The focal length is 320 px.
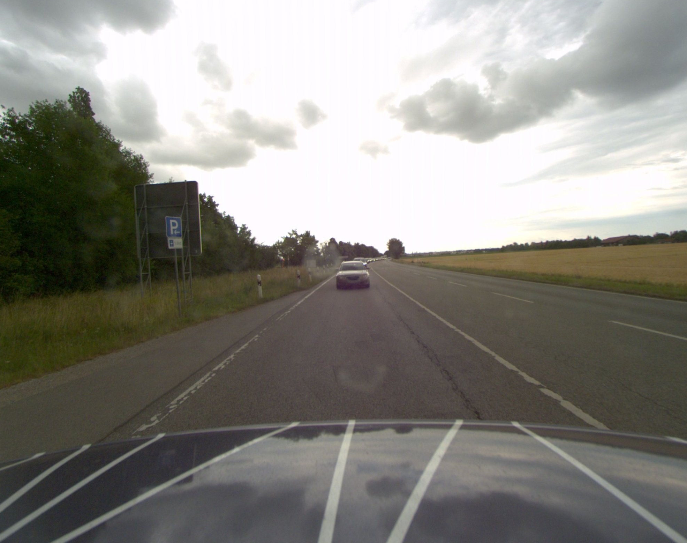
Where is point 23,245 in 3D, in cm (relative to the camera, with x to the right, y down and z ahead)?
(-1366, -115, 1400)

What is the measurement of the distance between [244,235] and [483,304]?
30367 mm

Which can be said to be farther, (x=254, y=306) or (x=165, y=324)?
(x=254, y=306)

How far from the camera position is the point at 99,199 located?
1918cm

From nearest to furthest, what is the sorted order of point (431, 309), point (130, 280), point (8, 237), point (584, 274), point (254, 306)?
point (431, 309) < point (254, 306) < point (8, 237) < point (584, 274) < point (130, 280)

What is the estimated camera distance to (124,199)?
1711 cm

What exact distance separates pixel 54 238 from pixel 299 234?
205ft

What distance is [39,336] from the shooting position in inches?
300

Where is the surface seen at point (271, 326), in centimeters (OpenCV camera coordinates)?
(-185, 142, 836)

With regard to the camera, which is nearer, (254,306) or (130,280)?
(254,306)

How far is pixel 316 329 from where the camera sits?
774 centimetres

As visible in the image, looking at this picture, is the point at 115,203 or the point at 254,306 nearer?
the point at 254,306

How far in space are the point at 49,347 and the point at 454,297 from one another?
12.3 metres

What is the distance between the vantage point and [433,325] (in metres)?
7.62

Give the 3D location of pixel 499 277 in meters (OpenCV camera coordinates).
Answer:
(10.65, 0.41, 21.31)

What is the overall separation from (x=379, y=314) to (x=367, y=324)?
57.7 inches

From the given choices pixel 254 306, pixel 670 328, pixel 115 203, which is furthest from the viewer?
pixel 115 203

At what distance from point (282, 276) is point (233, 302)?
1441 cm

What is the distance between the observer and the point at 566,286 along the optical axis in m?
14.5

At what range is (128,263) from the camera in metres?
19.3

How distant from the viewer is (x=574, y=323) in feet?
24.3

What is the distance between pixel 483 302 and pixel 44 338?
40.8 ft

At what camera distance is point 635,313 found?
8307mm
